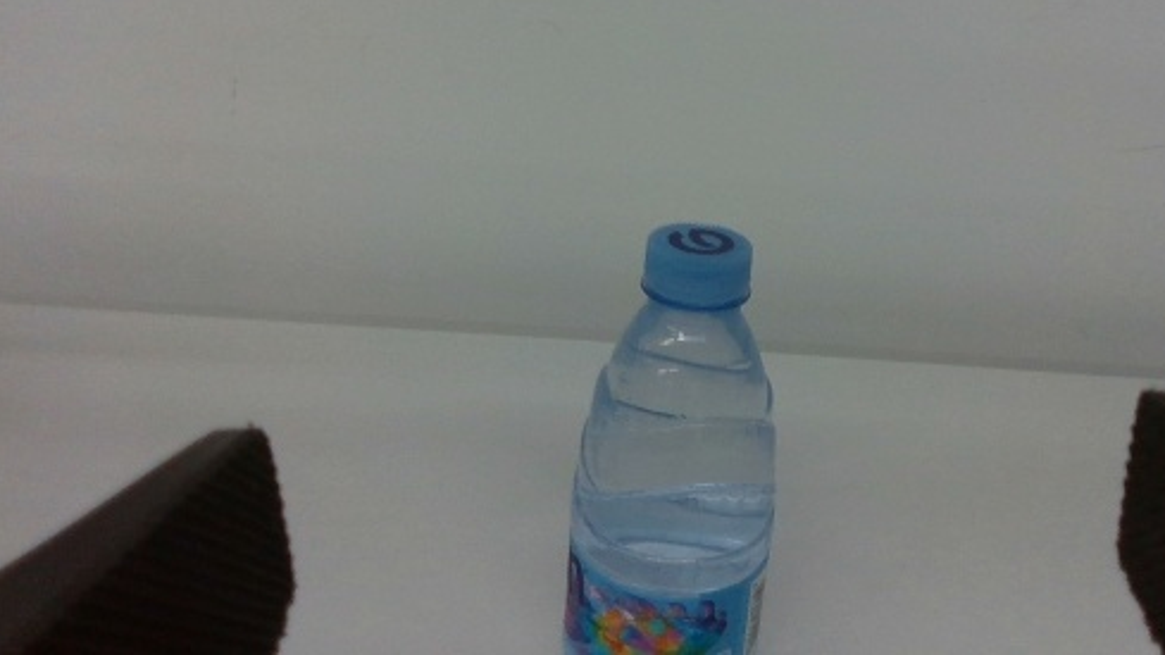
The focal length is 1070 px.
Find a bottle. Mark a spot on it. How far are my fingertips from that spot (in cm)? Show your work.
Where the fingertips would meet: at (717, 521), depth ≈ 11.9 cm
Bottle: at (675, 460), depth ≈ 35.0 cm
Ahead = object depth - fingertip depth = 35.0 - 11.9 = 23.1 cm
Right of the fingertips ≈ 0.1 cm
Down from the fingertips ≈ 4.3 cm
Total distance = √(ahead² + right² + down²) = √(23.1² + 0.1² + 4.3²) = 23.5 cm
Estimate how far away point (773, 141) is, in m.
0.63
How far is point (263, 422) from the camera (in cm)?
51.5
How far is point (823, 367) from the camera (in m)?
0.61
